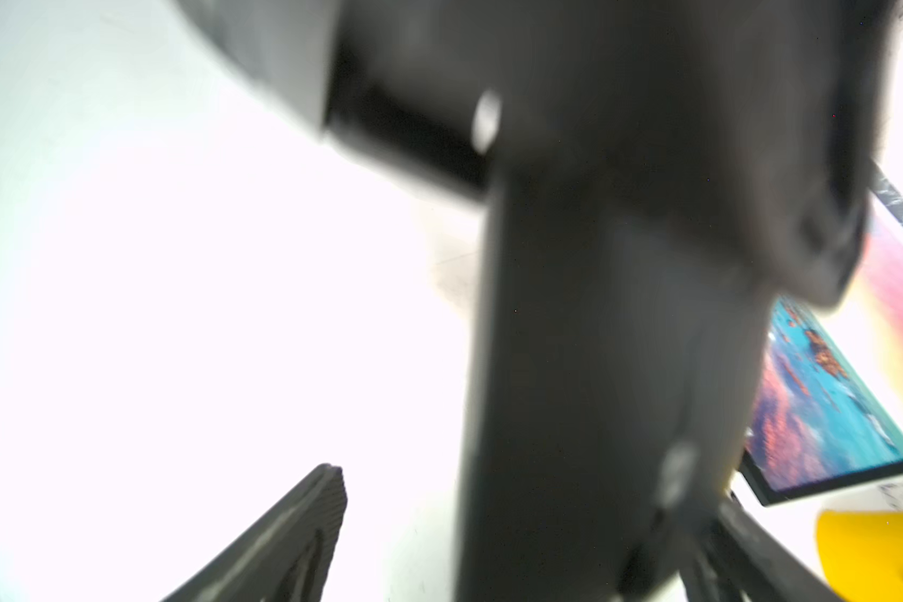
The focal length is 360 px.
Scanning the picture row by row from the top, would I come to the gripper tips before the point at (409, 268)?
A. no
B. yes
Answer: A
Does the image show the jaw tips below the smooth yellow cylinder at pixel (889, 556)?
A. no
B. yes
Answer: A
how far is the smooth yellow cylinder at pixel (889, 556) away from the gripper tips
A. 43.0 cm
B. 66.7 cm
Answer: A
